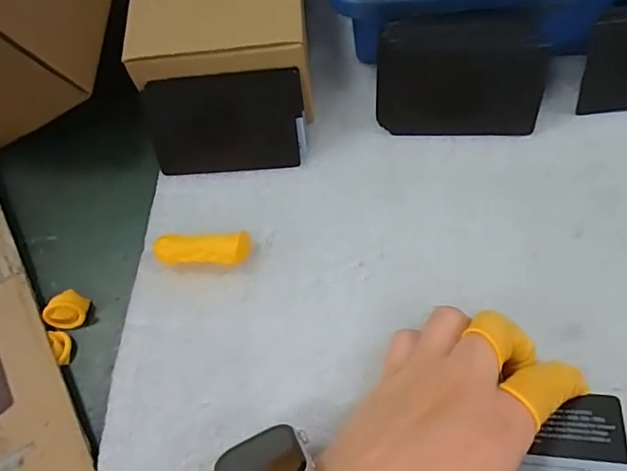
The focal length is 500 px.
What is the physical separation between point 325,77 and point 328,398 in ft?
0.66

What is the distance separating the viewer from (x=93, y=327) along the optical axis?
27.0 cm

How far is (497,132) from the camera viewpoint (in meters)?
0.30

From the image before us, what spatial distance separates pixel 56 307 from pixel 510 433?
8.85 inches

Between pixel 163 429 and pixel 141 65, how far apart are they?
18.7 cm

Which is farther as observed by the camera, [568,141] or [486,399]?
[568,141]

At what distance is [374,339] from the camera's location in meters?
0.26

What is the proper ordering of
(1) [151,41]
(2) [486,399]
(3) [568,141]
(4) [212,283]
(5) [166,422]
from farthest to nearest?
(1) [151,41]
(3) [568,141]
(4) [212,283]
(5) [166,422]
(2) [486,399]

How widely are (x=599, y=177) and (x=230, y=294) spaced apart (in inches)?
8.57

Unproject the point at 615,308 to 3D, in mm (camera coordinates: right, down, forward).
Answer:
(151, 37, 250)

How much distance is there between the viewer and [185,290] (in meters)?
0.27

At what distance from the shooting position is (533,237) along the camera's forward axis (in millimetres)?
272

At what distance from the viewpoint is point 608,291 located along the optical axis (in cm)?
25.4

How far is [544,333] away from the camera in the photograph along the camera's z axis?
0.25 m

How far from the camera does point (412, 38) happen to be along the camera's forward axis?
28.1 cm

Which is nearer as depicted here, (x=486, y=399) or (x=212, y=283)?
(x=486, y=399)

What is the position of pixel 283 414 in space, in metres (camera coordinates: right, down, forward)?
(-0.014, 0.087, 0.243)

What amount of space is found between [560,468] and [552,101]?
21.0 cm

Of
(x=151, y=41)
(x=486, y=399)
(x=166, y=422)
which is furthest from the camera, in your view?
(x=151, y=41)

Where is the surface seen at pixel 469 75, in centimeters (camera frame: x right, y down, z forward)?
(9.0, -9.3, 28.9)

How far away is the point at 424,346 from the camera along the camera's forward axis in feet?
0.73

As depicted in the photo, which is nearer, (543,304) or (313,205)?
(543,304)

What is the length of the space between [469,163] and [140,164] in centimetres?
19.8
